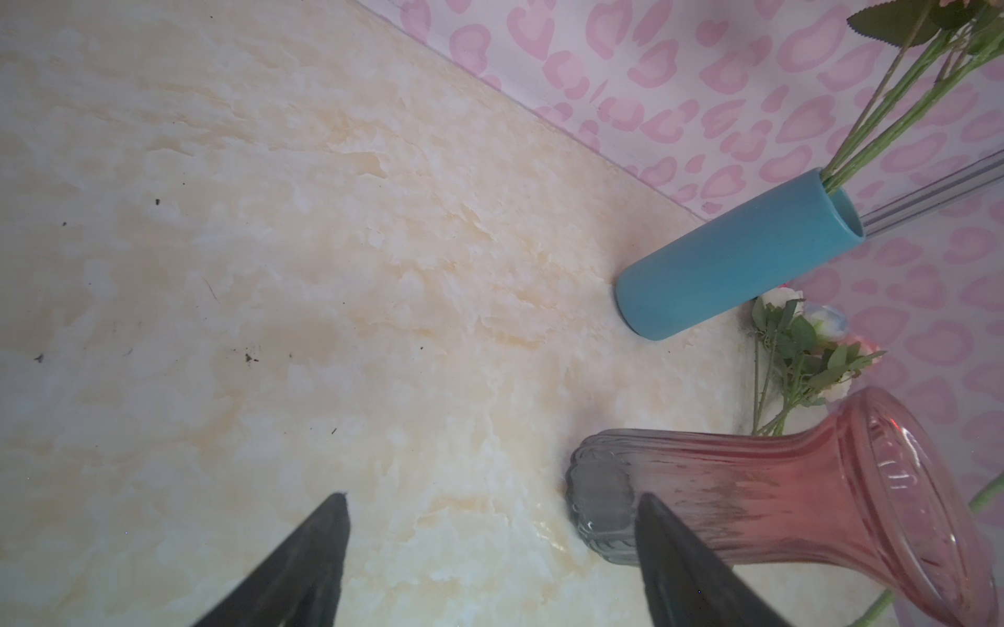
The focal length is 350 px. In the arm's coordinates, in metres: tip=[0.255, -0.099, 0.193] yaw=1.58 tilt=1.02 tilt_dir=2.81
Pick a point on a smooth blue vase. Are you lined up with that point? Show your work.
Smooth blue vase: at (789, 229)
Going straight down, the gripper lands at: (352, 510)
Offset right in the picture ≈ 0.294 m
Offset up in the picture ≈ 0.198 m
Picture right, in the arm's axes = (cos(yaw), sin(yaw)) = (cos(1.58), sin(1.58)) = (-0.009, 1.000)
Picture up, in the arm's axes = (-sin(yaw), cos(yaw)) = (-1.000, -0.009)
Move = offset right * picture right + offset up * picture up = 0.294 * (-0.009, 1.000) + 0.198 * (-1.000, -0.009) = (-0.201, 0.292) m
Target = tip + move = (0.255, -0.099) + (-0.201, 0.292) = (0.054, 0.193) m
Distance to move = sqrt((-0.201)^2 + 0.292^2) = 0.354 m
Lined up (within 0.02 m)? 0.354 >= 0.02, so no
